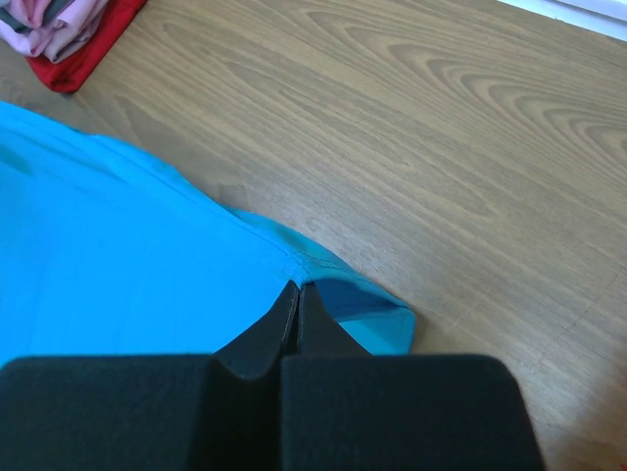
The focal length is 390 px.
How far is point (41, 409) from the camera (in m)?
0.031
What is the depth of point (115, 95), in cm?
41.4
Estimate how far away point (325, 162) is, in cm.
29.8
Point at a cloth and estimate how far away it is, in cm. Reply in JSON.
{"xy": [64, 78], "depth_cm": 43.2}
